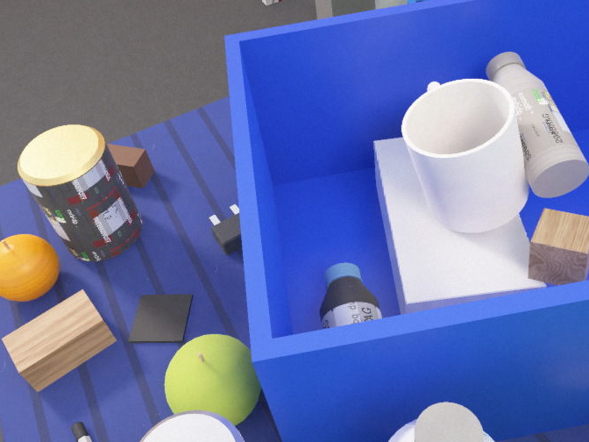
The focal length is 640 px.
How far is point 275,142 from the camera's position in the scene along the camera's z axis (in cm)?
60.1

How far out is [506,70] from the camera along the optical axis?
1.676ft

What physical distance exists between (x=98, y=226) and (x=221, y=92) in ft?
5.182

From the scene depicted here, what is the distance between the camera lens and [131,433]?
49.4cm

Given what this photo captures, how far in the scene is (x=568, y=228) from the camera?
1.444 feet

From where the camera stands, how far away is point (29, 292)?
564mm

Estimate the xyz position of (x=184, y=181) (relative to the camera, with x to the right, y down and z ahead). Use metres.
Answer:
(-0.113, -0.040, 0.668)

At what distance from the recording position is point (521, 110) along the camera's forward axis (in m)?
0.478

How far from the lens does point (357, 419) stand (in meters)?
0.393

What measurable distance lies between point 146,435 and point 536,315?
8.72 inches

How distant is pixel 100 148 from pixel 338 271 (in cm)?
22.6

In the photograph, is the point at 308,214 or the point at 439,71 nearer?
the point at 439,71

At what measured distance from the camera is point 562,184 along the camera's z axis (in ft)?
1.524

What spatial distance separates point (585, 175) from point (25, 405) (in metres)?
0.467

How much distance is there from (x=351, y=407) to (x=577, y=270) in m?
0.185

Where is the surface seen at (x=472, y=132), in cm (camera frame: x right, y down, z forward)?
(14.2, -7.0, 50.8)

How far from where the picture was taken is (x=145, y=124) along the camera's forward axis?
204.0 cm

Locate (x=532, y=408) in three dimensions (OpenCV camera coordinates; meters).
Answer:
(0.156, 0.123, 0.415)

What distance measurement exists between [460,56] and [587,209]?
17.9 cm
